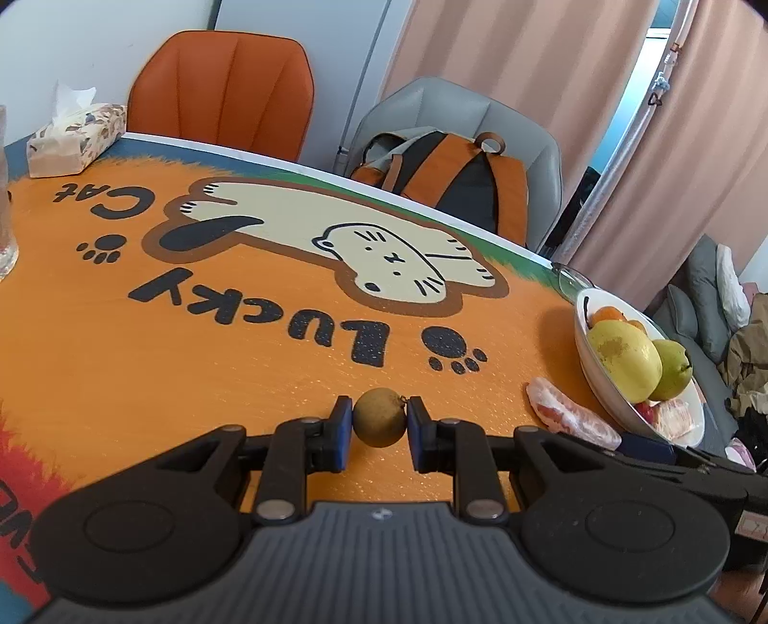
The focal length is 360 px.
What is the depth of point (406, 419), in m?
0.14
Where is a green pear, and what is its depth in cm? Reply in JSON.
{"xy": [676, 367], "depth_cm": 23.8}
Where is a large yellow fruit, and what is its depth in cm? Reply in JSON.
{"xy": [630, 358], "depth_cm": 23.8}
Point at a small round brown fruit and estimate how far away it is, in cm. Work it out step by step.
Position in the image: (377, 414)
Edges: (379, 388), (379, 447)
Size in pixels = 447 - 388 = 59 px
Real size ~ 2.5 cm
Distance from the camera = focal length * real size / size in pixels = 360 * 2.5 / 59 = 15.3 cm
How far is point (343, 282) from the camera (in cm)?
27.4
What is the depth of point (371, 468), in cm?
17.4
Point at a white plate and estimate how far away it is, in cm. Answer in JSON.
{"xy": [617, 406], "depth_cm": 23.4}
